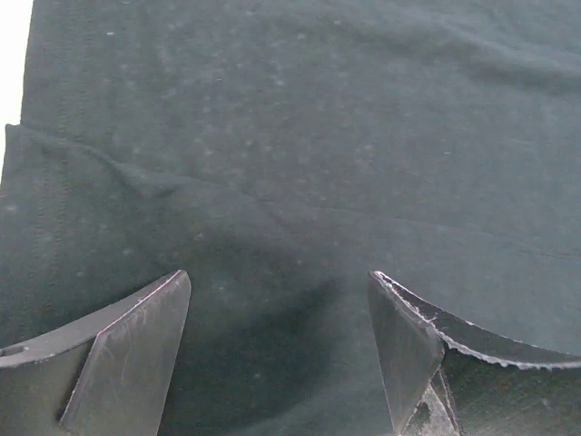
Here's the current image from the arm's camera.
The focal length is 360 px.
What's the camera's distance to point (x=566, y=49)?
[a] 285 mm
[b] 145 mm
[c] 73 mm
a
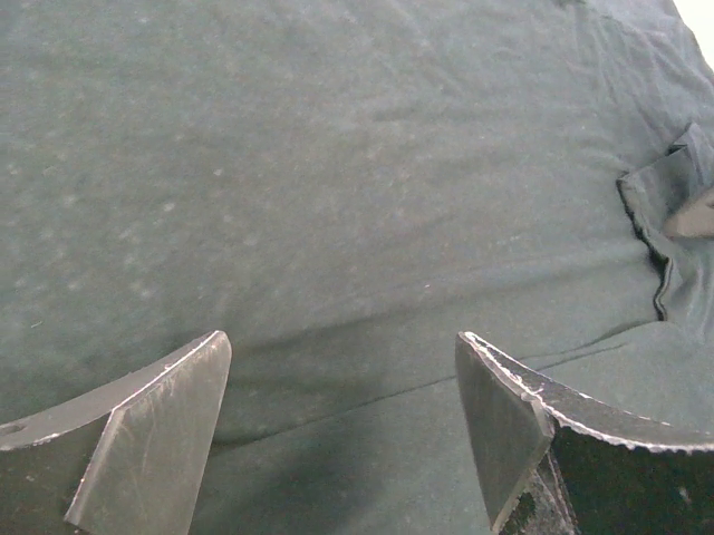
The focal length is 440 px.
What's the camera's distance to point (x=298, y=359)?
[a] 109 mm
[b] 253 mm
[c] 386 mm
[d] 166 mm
d
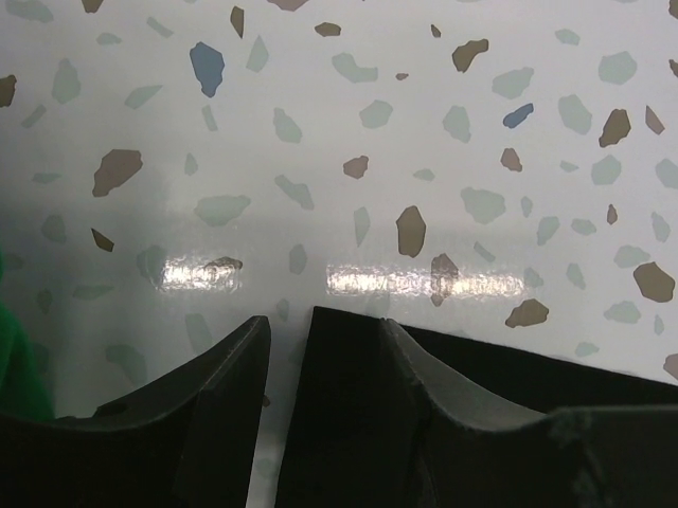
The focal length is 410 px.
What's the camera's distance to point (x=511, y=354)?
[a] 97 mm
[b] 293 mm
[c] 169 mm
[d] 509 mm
c
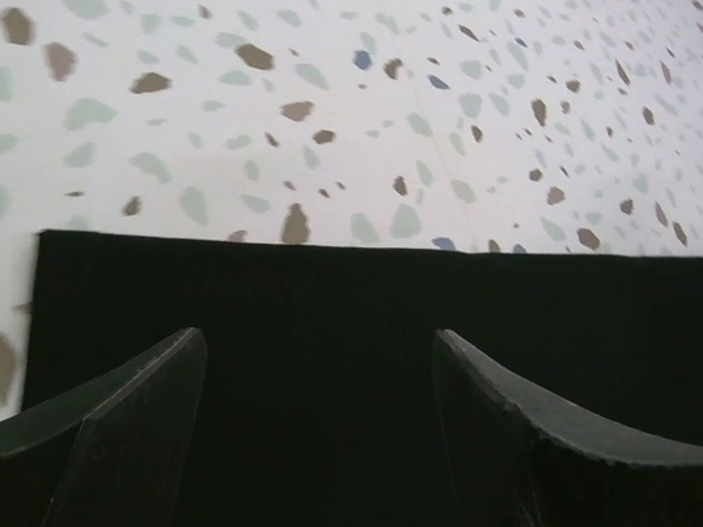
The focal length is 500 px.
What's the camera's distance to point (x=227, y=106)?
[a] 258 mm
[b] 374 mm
a
